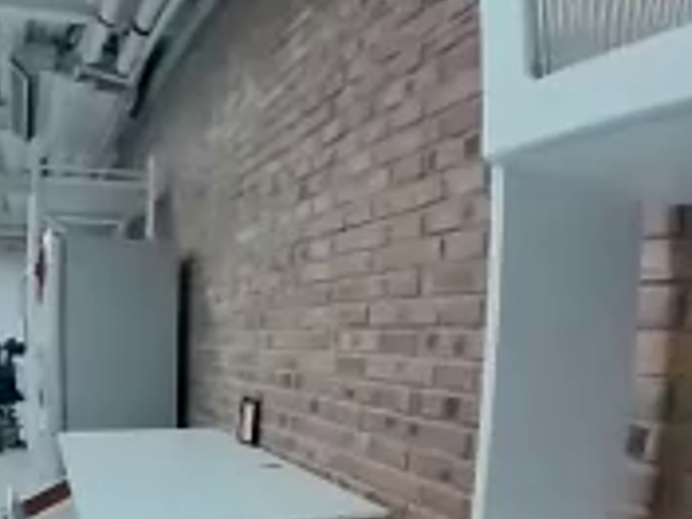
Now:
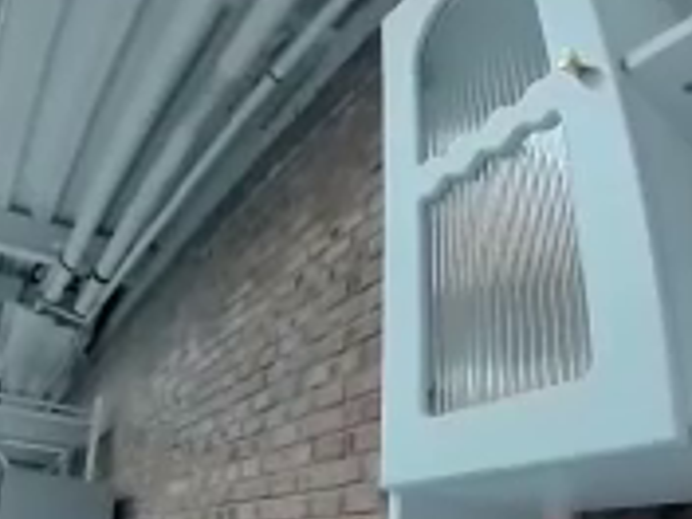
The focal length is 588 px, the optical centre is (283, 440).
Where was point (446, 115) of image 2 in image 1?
out of view
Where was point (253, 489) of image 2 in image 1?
[327, 224]
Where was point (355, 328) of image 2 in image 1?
[432, 40]
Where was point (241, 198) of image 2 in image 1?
out of view
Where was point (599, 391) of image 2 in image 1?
out of view
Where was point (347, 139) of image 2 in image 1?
out of view
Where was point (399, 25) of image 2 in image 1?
out of view
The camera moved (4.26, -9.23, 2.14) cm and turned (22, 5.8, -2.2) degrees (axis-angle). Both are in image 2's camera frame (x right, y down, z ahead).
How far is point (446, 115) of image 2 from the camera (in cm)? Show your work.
Match in image 1: out of view, so can't triangulate
Depth ≈ 57.6 cm
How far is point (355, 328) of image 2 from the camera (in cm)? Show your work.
Match in image 1: (432, 40)
Lens distortion: too large to triangulate
Depth ≈ 121.6 cm
